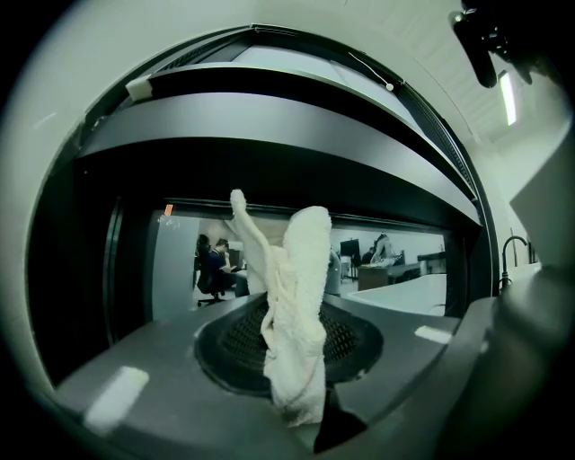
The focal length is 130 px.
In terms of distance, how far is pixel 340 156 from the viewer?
0.264 ft

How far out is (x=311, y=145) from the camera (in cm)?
7.6

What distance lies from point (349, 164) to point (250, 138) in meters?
0.069

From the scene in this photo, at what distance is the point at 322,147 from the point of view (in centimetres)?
7.8

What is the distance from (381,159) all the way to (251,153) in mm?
99

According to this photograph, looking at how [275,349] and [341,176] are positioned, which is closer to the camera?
[275,349]

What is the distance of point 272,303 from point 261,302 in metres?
0.010

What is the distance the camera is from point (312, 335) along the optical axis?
0.216ft

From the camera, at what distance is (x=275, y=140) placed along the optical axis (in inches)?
2.83

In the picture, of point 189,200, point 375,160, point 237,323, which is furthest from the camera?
point 189,200

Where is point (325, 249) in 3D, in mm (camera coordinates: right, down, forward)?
(24, 14, 86)

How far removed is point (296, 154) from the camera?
8.1 centimetres

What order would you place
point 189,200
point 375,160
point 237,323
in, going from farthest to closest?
point 189,200 → point 375,160 → point 237,323

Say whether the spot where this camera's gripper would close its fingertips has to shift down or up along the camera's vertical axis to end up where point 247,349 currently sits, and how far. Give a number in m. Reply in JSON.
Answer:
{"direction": "down", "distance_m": 0.021}

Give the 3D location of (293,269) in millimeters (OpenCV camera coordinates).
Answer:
(3, 24, 77)

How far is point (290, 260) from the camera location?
0.079 m

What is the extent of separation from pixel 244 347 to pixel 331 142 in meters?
0.142

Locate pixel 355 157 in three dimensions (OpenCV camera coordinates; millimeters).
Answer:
(47, -49, 83)

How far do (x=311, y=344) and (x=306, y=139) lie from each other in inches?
4.89

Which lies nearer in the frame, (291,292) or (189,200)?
(291,292)

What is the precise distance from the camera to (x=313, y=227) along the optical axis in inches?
3.58

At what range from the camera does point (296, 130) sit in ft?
0.250

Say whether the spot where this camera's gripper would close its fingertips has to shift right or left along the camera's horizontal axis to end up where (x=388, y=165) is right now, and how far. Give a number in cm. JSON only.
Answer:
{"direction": "right", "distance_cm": 7.4}

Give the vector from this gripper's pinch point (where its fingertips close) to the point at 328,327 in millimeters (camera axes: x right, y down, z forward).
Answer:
(16, 6, -41)

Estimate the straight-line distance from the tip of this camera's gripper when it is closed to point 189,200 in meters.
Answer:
0.156

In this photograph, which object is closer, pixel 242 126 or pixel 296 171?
pixel 242 126
